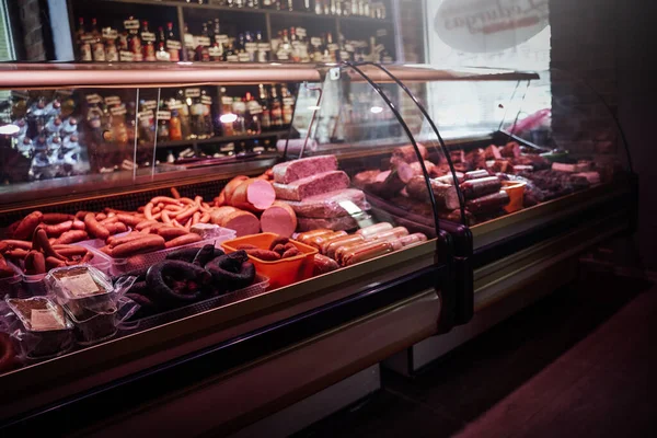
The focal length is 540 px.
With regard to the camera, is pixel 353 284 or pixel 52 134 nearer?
pixel 353 284

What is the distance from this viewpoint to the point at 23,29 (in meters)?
4.90

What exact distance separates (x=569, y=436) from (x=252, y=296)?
168 centimetres

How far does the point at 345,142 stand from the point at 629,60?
2576 millimetres

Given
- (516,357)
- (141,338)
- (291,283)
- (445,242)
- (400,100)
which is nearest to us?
(141,338)

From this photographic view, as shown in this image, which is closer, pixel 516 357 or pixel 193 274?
pixel 193 274

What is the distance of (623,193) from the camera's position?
4184 millimetres

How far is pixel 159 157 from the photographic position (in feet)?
17.2

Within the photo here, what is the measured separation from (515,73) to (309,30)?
3.02 meters

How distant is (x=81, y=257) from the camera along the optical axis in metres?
2.12

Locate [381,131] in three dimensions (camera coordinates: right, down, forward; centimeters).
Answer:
(37, -61, 381)

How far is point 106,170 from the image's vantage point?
9.78 feet

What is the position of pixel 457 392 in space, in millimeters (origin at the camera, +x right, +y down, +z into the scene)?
(708, 955, 2996)

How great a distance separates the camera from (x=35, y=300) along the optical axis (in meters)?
1.77

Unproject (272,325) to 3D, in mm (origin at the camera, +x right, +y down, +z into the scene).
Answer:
(-210, 398, 2029)

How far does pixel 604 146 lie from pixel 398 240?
289 cm

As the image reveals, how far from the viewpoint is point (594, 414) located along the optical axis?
271cm

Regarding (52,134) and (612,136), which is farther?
(612,136)

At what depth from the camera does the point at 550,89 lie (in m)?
4.75

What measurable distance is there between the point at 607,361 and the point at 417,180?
5.33ft

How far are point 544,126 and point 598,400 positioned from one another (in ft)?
9.02

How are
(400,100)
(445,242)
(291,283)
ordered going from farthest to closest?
(400,100)
(445,242)
(291,283)

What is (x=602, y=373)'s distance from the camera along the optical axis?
310 centimetres
